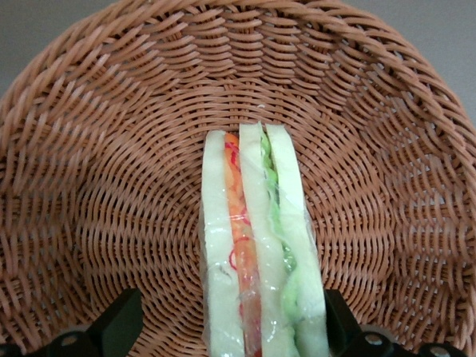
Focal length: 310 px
the basket @ (107, 117) lateral displacement relative to the gripper = 8.1 cm to the left
the basket @ (107, 117) offset from the gripper tips along pointing direction = 4.6 cm
hand-cam up/down offset from the gripper's centerline to the basket @ (107, 117) = 9.5 cm up
the sandwich @ (265, 335) lateral offset relative to the gripper = 1.5 cm to the right
